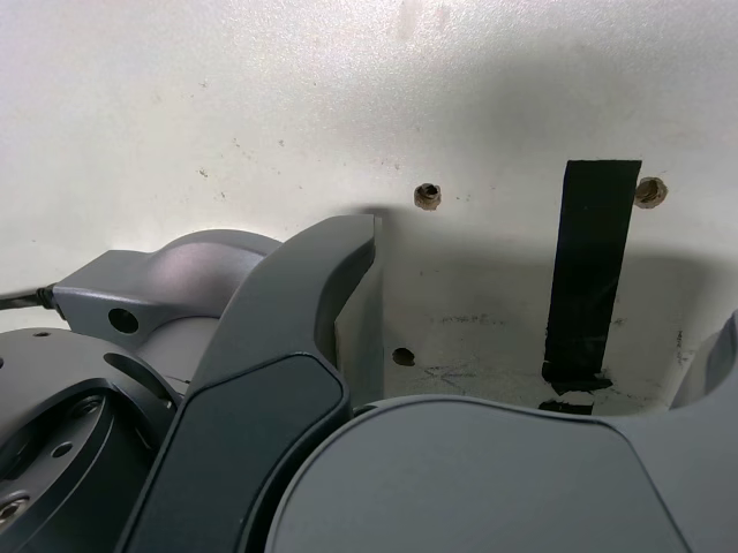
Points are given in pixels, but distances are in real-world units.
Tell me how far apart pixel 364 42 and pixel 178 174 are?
0.260 ft

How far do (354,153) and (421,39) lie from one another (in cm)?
3.6

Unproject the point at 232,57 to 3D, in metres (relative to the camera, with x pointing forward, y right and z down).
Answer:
(0.130, -0.039, -0.064)

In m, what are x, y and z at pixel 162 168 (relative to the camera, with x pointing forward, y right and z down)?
(0.156, -0.071, -0.038)

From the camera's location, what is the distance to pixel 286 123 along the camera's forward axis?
137 millimetres

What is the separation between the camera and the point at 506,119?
12.1 cm

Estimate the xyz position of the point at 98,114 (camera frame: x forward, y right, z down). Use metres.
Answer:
(0.151, -0.090, -0.055)

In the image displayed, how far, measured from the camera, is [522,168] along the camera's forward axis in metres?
0.126

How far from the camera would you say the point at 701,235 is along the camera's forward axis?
124 millimetres

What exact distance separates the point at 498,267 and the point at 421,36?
72 millimetres

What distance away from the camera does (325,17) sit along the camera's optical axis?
118mm

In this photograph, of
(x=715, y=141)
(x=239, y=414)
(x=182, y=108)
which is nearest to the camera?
(x=239, y=414)

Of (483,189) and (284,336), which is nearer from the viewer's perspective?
(284,336)

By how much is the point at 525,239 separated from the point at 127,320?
142 mm

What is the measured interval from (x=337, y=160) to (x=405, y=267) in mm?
42

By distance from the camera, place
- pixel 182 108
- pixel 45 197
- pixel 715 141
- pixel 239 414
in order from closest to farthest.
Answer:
pixel 239 414 < pixel 715 141 < pixel 182 108 < pixel 45 197

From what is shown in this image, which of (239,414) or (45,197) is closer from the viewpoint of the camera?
(239,414)

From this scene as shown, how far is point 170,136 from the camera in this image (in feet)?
0.488

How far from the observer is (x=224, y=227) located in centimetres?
16.2

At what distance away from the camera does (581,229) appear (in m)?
0.131

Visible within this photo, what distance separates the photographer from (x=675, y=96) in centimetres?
10.9

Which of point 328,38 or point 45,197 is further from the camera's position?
point 45,197

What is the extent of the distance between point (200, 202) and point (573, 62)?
123 mm
